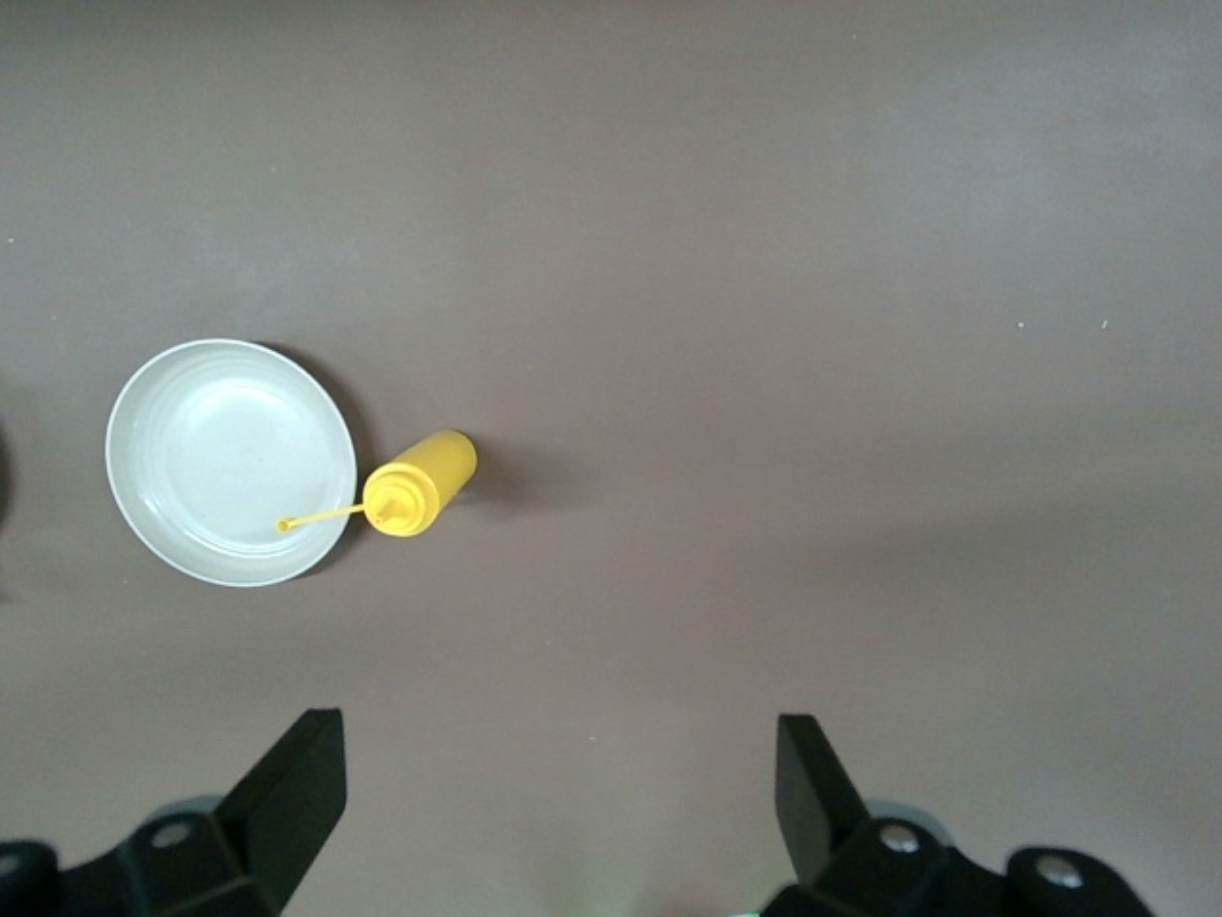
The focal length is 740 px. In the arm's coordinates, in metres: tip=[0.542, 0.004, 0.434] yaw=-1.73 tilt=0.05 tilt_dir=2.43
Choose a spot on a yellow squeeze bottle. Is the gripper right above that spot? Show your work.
Yellow squeeze bottle: at (421, 484)
Where the gripper would land: (611, 449)
Offset right in the image ~ -0.115 m
Offset up in the image ~ 0.001 m
Image right, in the arm's axes = (cos(yaw), sin(yaw)) = (cos(-1.73), sin(-1.73)) = (-0.159, -0.987)
Image up, in the arm's axes = (-sin(yaw), cos(yaw)) = (0.987, -0.159)
Move = offset right * image right + offset up * image up = -0.115 * (-0.159, -0.987) + 0.001 * (0.987, -0.159) = (0.019, 0.113) m
Goal = tip + move = (0.542, 0.004) + (0.019, 0.113) = (0.561, 0.117) m
Length of the move = sqrt(0.019**2 + 0.113**2) = 0.115 m
Lined up (within 0.02 m)? 0.115 >= 0.02, so no
